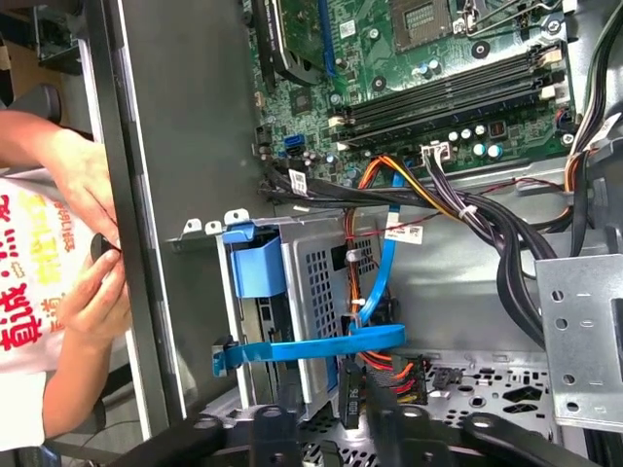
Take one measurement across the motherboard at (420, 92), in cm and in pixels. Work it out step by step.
Physical size ~ 24.8 cm
Edge pixels: (255, 92), (570, 92)
Size in pixels = 570 - 255 = 315 px
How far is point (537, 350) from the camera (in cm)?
28.3
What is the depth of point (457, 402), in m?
0.247
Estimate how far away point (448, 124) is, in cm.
27.0
